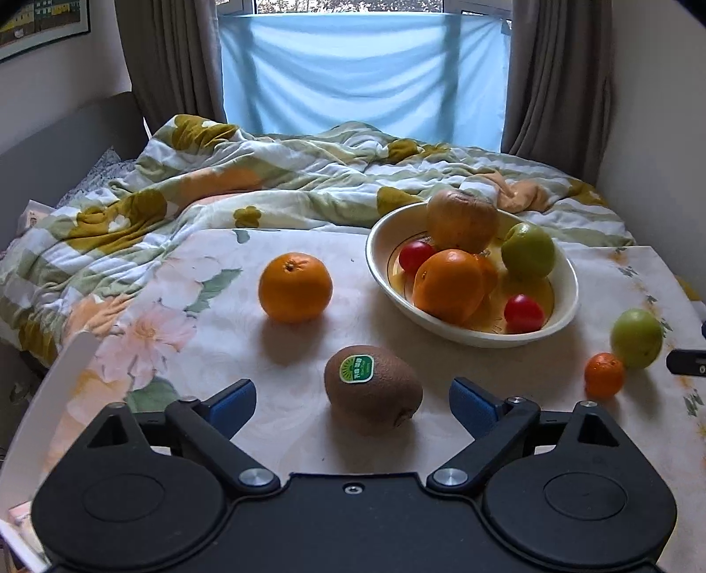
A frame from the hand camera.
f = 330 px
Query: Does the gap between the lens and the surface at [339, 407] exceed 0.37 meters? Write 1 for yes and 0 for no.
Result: 0
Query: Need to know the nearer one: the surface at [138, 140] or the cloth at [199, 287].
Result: The cloth at [199, 287].
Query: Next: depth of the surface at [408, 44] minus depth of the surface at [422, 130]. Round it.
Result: -0.27 meters.
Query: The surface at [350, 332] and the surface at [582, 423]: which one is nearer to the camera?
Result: The surface at [582, 423].
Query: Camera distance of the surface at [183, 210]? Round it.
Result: 0.80 meters.
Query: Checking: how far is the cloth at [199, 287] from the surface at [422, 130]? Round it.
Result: 1.38 meters.
